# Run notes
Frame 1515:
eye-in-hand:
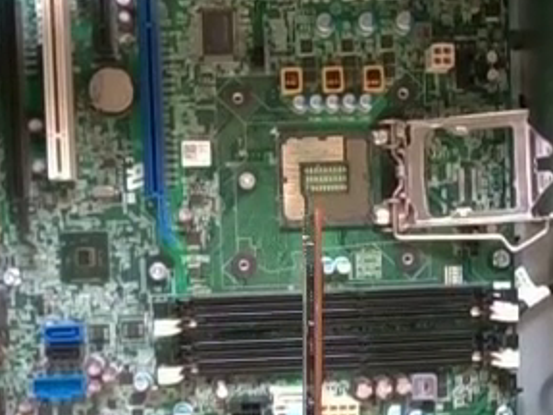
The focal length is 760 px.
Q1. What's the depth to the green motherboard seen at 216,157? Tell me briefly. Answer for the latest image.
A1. It's roughly 0.348 meters from the lens.

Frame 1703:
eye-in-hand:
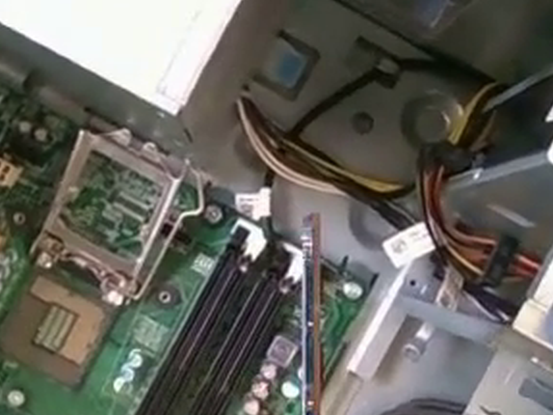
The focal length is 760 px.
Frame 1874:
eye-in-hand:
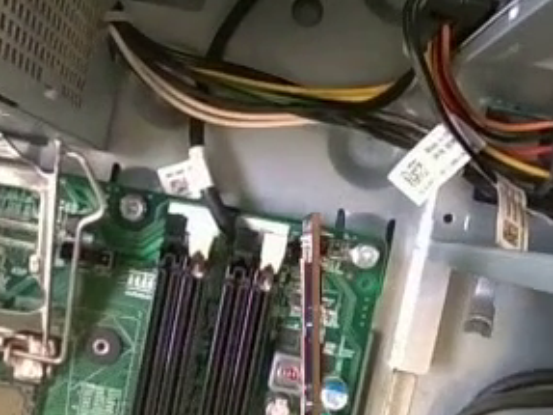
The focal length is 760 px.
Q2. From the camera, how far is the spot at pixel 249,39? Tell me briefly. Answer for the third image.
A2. Approximately 0.244 meters.

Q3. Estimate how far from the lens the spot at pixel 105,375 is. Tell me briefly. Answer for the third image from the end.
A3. Estimated at 0.331 meters.

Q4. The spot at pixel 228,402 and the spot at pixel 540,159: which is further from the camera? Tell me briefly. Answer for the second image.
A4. The spot at pixel 228,402, it's more distant.

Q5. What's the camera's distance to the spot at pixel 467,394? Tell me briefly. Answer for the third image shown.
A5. The depth is 0.250 meters.

